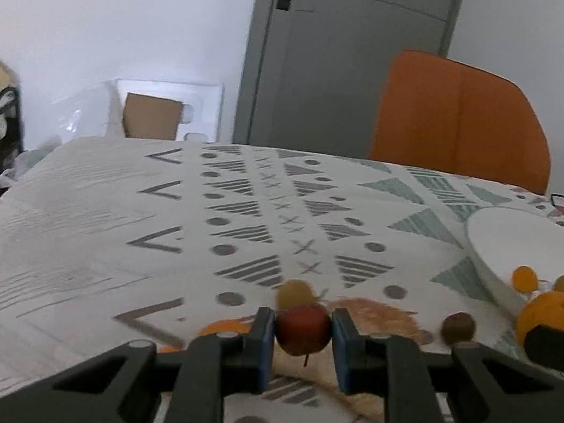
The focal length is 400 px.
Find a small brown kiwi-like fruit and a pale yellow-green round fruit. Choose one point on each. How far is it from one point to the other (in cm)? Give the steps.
Small brown kiwi-like fruit: at (458, 327), depth ~ 25.4 cm
Pale yellow-green round fruit: at (295, 293), depth ~ 24.8 cm
Difference across the image ~ 11.4 cm
Depth difference = 25.4 - 24.8 = 0.6 cm
Total distance = sqrt(difference across the image**2 + depth difference**2) = sqrt(11.4**2 + 0.6**2) = 11.4 cm
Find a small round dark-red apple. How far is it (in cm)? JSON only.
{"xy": [303, 330], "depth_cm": 13.5}
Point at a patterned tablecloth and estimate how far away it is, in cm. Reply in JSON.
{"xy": [105, 208], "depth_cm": 31.3}
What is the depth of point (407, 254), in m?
0.341
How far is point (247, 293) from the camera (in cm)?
26.4
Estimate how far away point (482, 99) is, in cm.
81.1
